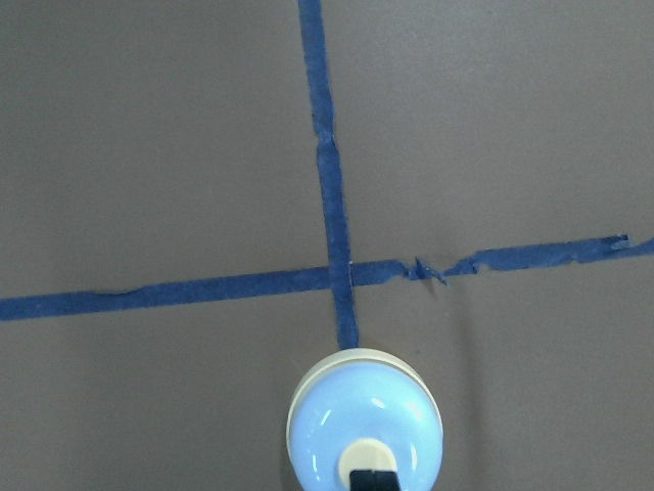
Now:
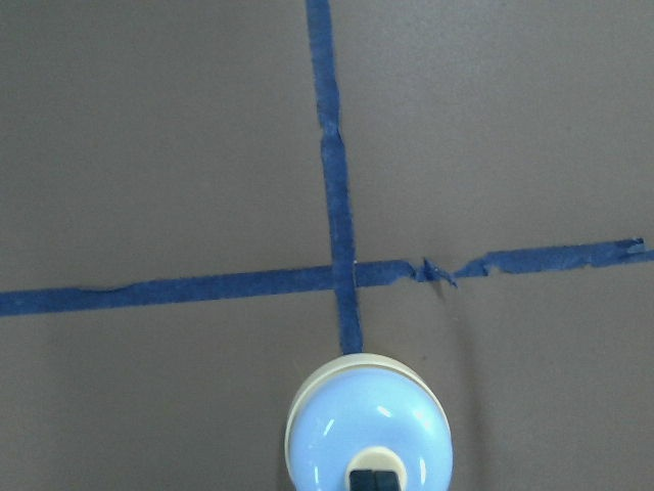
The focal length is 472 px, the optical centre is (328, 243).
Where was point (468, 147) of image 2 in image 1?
[457, 151]
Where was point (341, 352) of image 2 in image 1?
[339, 348]
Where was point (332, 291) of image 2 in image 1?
[329, 290]
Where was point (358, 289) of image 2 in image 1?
[353, 289]
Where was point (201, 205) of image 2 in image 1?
[205, 211]
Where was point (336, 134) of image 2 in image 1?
[331, 142]
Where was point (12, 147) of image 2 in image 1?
[28, 161]
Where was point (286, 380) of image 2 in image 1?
[288, 374]
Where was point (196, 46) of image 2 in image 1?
[197, 61]
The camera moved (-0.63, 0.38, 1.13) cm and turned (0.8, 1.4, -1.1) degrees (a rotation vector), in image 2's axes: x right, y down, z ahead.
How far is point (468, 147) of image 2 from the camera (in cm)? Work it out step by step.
Same point in image 1: (457, 151)
Lens distortion: small
Corrected for the turn = (457, 151) rotated by (-0.8, -1.4, 1.1) degrees = (446, 161)
Shift in x = 446 - 468 = -22 px
Pixels from centre = 446 - 328 = 118 px
Depth = (focal length × move right - pixels from centre × move ahead) / shift = (472 × (-0.63) - 118 × 1.13) / (-22) = (-297.36 - 133.34) / (-22) = -430.7 / (-22) = 19.6 cm
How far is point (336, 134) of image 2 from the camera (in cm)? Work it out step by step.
Same point in image 1: (331, 142)
Lens distortion: small
Corrected for the turn = (331, 142) rotated by (-0.8, -1.4, 1.1) degrees = (321, 149)
Shift in x = 321 - 336 = -15 px
Pixels from centre = 321 - 328 = -7 px
Depth = (focal length × move right - pixels from centre × move ahead) / shift = (472 × (-0.63) - (-7) × 1.13) / (-15) = (-297.36 - (-7.91)) / (-15) = -289.45 / (-15) = 19.3 cm
